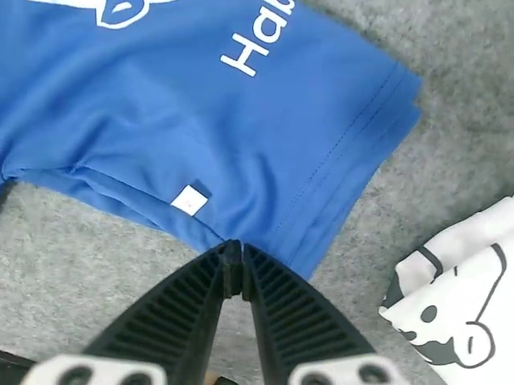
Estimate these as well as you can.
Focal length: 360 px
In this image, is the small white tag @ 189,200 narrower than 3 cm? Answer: Yep.
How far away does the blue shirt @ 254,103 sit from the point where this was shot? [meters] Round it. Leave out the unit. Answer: 0.20
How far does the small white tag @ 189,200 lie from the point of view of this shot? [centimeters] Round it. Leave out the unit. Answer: 21
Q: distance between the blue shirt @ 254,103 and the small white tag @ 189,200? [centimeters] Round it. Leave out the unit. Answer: 7
